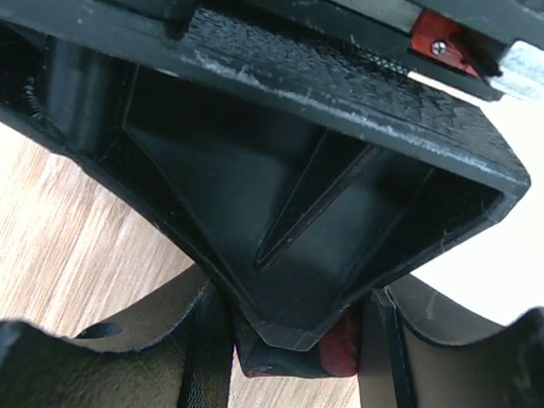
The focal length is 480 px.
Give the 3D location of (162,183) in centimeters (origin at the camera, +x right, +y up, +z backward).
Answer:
(-1.9, 0.4, -8.4)

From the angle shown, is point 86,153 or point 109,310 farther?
point 109,310

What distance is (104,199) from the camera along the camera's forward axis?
0.155 metres

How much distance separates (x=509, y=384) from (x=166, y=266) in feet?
0.426

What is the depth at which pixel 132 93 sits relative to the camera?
0.239 ft

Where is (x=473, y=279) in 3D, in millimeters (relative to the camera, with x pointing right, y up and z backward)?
(65, -24, -150)

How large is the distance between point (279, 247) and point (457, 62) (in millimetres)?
45

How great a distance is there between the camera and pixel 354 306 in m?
0.114

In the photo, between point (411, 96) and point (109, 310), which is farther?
point (109, 310)

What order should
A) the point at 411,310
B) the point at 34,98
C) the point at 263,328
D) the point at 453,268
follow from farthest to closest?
the point at 453,268 → the point at 263,328 → the point at 411,310 → the point at 34,98

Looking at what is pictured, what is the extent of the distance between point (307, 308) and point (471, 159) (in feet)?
0.192

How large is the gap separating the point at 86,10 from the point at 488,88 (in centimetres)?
5.7

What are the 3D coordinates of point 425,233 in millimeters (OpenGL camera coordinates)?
(26, -5, -80)

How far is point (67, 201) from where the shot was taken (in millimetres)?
156

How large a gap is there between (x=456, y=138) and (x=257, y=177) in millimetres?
35

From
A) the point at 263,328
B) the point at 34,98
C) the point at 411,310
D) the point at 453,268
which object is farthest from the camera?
the point at 453,268

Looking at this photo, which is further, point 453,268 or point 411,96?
point 453,268

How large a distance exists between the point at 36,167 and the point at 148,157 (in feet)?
0.301

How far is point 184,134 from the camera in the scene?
7.8 cm

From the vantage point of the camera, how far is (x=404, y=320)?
0.079 meters

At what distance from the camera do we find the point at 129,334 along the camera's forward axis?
7.5 cm

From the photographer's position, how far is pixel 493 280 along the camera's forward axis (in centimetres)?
15.0

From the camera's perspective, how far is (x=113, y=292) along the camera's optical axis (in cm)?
15.9
